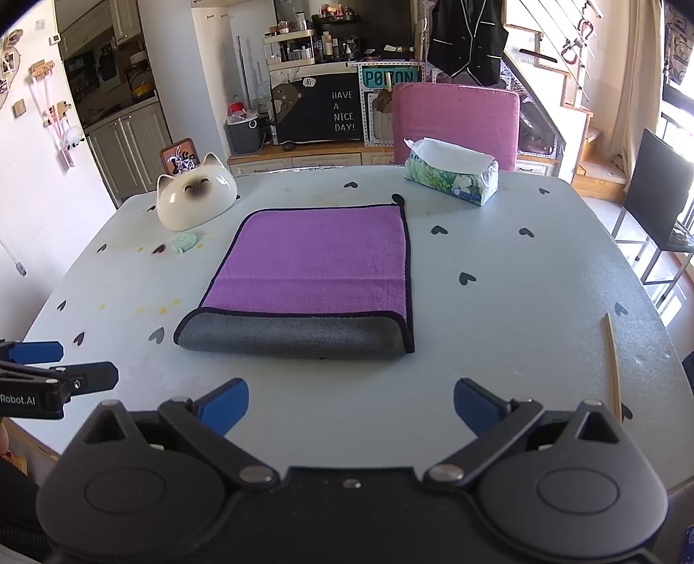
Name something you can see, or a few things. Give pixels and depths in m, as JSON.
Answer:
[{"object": "wooden stick", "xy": [614, 364], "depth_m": 0.298}]

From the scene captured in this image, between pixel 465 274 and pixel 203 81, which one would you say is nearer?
pixel 465 274

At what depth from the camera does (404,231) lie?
49.5cm

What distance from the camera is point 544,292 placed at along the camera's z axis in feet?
1.29

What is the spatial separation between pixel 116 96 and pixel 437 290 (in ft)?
10.42

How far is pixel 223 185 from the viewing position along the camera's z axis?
0.57 meters

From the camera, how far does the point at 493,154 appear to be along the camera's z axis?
162.9 cm

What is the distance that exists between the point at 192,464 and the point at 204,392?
0.32 metres

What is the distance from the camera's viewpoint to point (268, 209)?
1.855 ft

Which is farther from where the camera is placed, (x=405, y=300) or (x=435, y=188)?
(x=435, y=188)

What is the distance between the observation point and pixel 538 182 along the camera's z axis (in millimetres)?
597

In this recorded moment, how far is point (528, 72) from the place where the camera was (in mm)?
1369

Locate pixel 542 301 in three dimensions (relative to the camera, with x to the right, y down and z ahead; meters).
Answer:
(0.254, 0.000, 0.381)

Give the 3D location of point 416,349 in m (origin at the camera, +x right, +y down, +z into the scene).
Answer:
(0.070, 0.054, 0.352)

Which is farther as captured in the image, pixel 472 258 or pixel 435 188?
pixel 435 188

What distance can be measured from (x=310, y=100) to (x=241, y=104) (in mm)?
581

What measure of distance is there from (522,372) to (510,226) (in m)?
0.28

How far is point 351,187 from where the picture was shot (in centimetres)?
61.2
